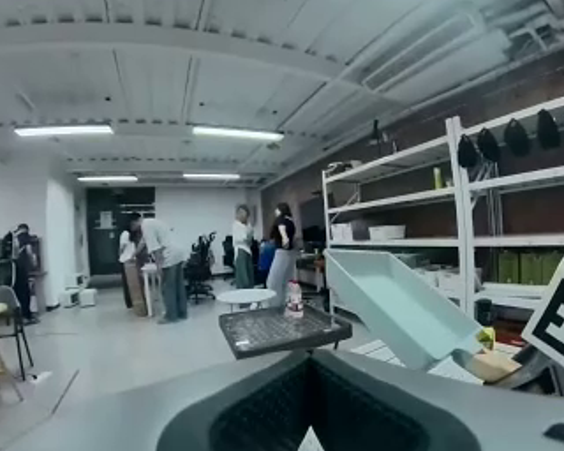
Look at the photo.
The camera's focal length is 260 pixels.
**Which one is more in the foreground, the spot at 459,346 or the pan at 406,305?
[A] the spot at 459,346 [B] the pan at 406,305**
A

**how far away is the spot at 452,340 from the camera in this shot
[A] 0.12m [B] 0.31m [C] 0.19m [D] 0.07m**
B

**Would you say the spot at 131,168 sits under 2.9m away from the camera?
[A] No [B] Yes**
A

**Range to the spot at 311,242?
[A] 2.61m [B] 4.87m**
B

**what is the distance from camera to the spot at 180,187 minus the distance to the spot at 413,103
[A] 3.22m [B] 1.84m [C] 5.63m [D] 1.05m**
A

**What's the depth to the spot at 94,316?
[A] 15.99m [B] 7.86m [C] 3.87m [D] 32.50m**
C

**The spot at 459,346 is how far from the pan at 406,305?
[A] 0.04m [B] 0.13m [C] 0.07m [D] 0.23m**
B

